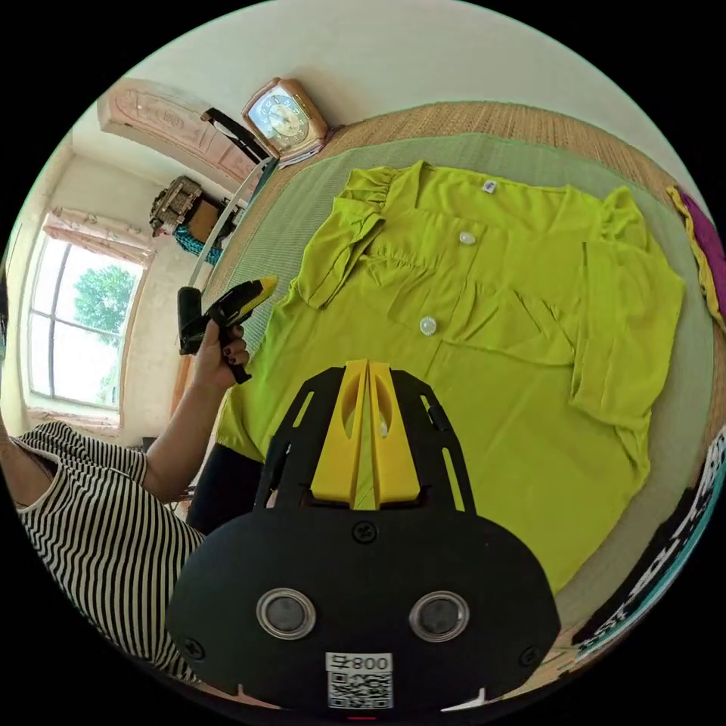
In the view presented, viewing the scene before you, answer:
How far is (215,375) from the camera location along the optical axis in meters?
0.261

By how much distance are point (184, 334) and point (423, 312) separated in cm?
32.6

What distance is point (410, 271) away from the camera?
0.751 feet

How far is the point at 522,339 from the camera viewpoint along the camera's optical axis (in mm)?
161

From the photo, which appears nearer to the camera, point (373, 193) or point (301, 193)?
point (373, 193)

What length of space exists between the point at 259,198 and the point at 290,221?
1.437 ft

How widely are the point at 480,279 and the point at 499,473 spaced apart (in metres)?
0.187

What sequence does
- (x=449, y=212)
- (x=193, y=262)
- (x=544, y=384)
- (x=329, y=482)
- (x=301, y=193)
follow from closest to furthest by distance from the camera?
(x=329, y=482), (x=544, y=384), (x=449, y=212), (x=301, y=193), (x=193, y=262)

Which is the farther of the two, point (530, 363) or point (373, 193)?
point (373, 193)

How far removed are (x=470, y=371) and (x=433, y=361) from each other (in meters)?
0.037

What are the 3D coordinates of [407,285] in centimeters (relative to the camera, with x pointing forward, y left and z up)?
(22.8, -4.8, 9.6)

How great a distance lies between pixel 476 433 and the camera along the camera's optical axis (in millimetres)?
171

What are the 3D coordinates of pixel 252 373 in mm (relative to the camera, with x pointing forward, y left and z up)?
(359, 211, -8)

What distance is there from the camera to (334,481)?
61mm

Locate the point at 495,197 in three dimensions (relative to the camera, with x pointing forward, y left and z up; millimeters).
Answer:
(182, -163, 216)

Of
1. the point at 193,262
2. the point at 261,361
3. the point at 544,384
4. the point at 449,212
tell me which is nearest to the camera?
the point at 544,384

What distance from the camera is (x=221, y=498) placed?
0.936ft

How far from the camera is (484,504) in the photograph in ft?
0.502

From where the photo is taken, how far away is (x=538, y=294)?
6.08 inches

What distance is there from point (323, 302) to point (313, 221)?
0.218 m

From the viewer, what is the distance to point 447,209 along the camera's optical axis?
21.4 cm

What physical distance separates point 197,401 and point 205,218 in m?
2.088

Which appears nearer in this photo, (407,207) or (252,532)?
(252,532)
